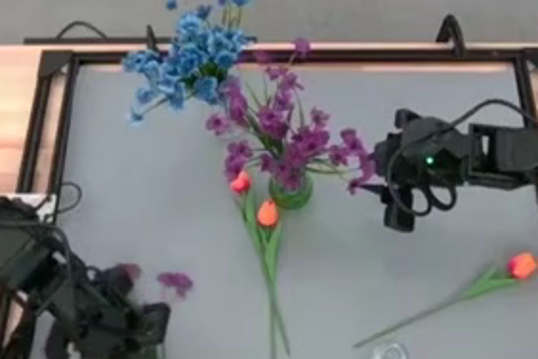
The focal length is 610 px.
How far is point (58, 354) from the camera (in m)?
0.816
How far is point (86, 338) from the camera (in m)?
0.681
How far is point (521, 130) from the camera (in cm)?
78.2
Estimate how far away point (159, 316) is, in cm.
78.6
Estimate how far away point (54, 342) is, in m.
0.823
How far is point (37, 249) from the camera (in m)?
0.697
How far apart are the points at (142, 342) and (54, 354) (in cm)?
14.0
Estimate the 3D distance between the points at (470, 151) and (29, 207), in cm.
66.0
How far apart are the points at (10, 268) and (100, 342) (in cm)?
13.2
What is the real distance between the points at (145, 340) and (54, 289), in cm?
14.0
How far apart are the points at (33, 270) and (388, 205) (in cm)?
48.0
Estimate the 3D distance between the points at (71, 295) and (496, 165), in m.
0.541
